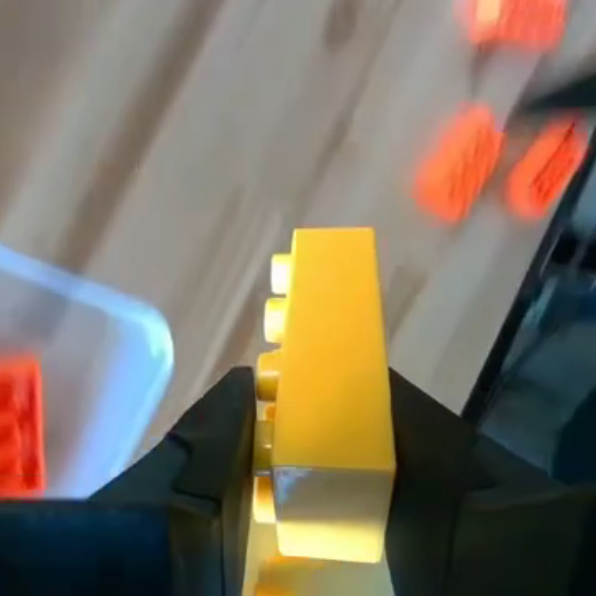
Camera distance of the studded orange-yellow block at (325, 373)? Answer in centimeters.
9.0cm
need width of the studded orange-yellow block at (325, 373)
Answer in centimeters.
1.8cm
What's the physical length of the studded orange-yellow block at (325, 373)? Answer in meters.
0.067m
